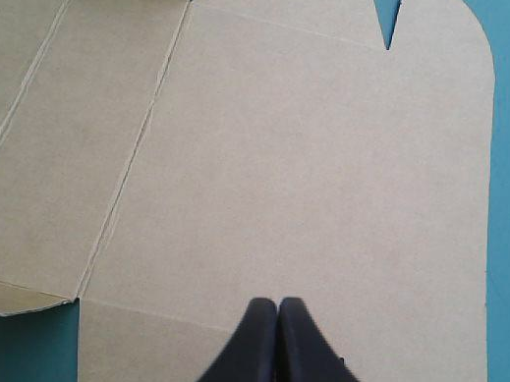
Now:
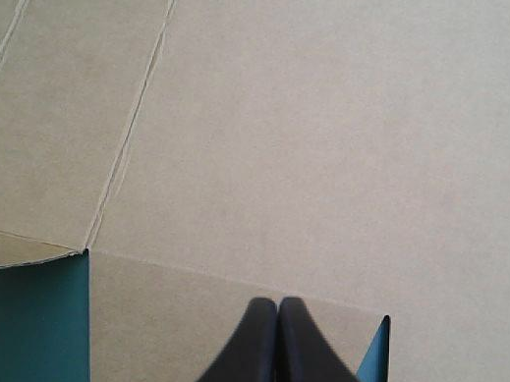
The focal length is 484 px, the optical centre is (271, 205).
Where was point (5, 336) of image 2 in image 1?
[1, 377]
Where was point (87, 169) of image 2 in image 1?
[81, 226]
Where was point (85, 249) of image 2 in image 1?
[76, 298]
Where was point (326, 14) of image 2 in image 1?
[292, 95]
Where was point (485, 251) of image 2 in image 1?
[426, 302]
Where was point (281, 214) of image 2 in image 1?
[251, 267]
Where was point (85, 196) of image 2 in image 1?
[77, 251]
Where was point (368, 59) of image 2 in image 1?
[327, 134]
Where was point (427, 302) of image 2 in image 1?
[376, 346]
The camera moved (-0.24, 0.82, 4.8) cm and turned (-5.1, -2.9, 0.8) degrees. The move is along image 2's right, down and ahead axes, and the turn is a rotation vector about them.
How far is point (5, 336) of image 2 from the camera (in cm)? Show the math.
Same point in image 1: (1, 377)
Lens distortion: small
Without the rotation = (1, 377) rotated by (5.1, 2.9, -0.8) degrees = (41, 329)
Parallax in x = 41 - 5 = 36 px
Pixels from centre = 41 - 271 = -230 px
Depth = (focal length * move right - pixels from centre * move ahead) / parallax = (484 * (-0.24) - (-230) * 4.8) / 36 = (-116.16 - (-1104)) / 36 = 987.84 / 36 = 27.4 cm
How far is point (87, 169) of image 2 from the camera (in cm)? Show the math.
Same point in image 1: (81, 226)
Lens distortion: small
Without the rotation = (81, 226) rotated by (5.1, 2.9, -0.8) degrees = (109, 185)
Parallax in x = 109 - 87 = 22 px
Pixels from centre = 109 - 271 = -162 px
Depth = (focal length * move right - pixels from centre * move ahead) / parallax = (484 * (-0.24) - (-162) * 4.8) / 22 = (-116.16 - (-777.6)) / 22 = 661.44 / 22 = 30.1 cm
